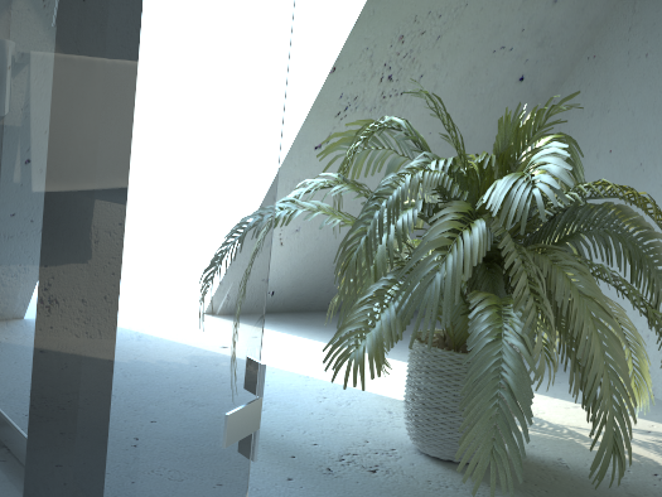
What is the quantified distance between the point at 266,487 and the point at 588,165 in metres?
1.87

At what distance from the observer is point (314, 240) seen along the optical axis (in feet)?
13.0

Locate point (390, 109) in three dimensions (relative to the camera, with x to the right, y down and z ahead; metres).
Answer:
(0.19, -0.45, 3.60)

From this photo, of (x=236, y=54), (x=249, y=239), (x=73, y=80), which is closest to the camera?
(x=73, y=80)

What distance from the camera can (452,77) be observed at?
360cm

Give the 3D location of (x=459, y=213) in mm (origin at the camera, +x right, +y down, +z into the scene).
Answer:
(277, -75, 2421)

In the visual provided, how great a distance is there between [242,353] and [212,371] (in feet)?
0.28

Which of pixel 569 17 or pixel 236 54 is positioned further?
pixel 569 17

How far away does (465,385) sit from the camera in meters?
2.15

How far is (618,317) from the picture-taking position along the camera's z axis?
292 cm

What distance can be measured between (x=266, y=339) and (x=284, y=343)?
7 cm

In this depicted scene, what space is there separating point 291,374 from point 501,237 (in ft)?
3.60

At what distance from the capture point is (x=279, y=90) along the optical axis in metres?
1.45

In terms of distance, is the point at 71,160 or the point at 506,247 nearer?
the point at 71,160

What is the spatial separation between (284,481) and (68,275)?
1.45 meters

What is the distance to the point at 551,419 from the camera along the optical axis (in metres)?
3.15

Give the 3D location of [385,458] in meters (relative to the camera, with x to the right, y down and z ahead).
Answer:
(0.13, 0.49, 2.65)

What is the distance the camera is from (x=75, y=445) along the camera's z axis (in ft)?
3.68

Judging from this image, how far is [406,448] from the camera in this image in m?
2.75

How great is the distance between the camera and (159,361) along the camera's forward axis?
126cm

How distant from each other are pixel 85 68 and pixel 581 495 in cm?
185

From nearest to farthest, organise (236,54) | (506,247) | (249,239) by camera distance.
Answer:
(236,54) → (249,239) → (506,247)

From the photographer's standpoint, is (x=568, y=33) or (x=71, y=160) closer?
(x=71, y=160)
